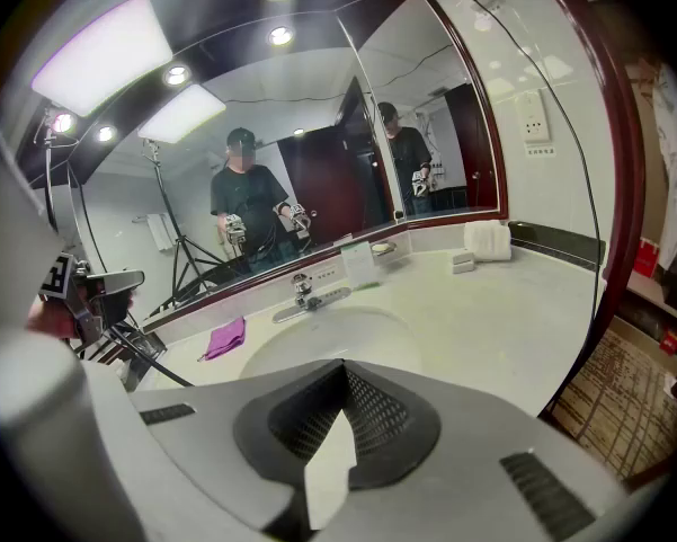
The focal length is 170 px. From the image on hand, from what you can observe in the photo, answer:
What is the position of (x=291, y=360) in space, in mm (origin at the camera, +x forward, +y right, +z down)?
(472, -145, 270)

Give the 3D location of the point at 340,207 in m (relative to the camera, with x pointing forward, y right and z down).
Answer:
(1.837, 0.023, -0.710)

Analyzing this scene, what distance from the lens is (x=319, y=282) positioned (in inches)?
24.57

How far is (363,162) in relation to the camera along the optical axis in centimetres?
170.1

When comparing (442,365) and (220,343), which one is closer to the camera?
(442,365)

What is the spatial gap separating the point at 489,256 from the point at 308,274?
1.994 feet

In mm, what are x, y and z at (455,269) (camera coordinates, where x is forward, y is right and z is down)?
(441, 348, -4)

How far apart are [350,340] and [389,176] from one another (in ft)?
3.707

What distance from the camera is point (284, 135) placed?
5.611 ft

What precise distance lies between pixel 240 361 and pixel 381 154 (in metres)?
1.382

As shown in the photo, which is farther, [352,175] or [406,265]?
[352,175]

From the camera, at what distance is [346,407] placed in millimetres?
93

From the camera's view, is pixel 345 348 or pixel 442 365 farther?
pixel 345 348

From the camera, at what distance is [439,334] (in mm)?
293

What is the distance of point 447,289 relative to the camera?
40.1 centimetres

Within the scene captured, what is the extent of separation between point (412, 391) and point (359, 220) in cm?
198.0

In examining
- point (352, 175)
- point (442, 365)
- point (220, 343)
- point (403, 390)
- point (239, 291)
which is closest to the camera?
point (403, 390)

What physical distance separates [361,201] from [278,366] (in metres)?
1.829

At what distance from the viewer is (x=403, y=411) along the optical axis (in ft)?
0.168

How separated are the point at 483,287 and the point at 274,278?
644 millimetres

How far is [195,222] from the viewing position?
5.305 ft

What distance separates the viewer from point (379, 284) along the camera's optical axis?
528 millimetres

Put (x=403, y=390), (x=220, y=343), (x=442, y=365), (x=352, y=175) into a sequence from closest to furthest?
(x=403, y=390), (x=442, y=365), (x=220, y=343), (x=352, y=175)
